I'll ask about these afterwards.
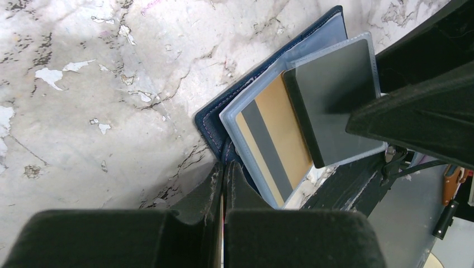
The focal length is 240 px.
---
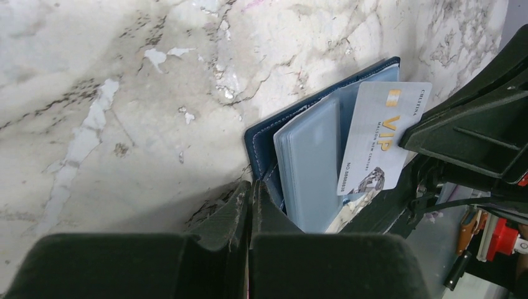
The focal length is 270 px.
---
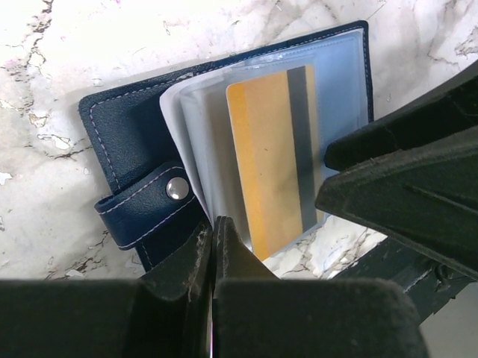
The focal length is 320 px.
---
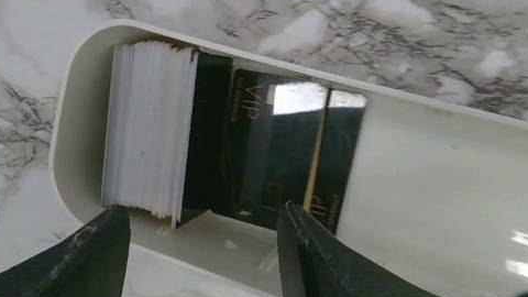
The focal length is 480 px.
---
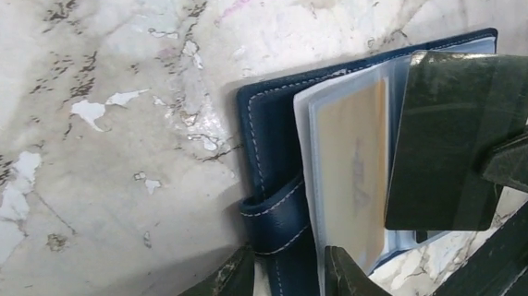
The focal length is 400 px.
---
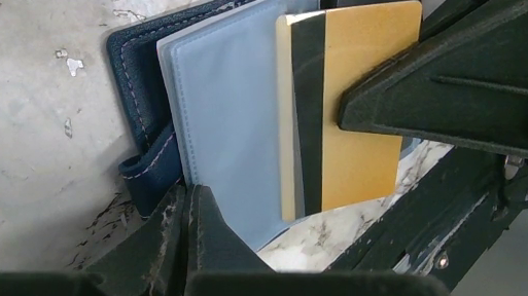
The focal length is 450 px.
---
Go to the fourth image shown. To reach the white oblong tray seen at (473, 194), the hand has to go right.
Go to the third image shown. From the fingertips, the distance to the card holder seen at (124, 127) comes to 5.9 cm.
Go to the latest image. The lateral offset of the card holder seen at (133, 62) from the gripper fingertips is 1.6 cm to the left.
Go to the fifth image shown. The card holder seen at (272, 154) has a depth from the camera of 14.4 cm.
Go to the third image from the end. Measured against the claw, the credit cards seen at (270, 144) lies right.
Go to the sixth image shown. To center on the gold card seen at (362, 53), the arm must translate right.
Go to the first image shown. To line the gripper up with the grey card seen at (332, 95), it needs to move 6.9 cm to the right.
